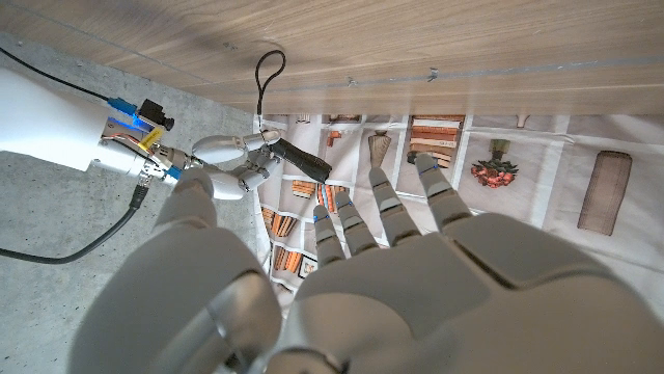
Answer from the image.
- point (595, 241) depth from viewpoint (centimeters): 49.9
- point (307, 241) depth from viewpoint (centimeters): 97.6
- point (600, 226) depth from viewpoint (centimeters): 49.5
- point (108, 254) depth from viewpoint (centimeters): 70.1
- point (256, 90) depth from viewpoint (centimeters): 68.2
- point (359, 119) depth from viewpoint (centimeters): 81.9
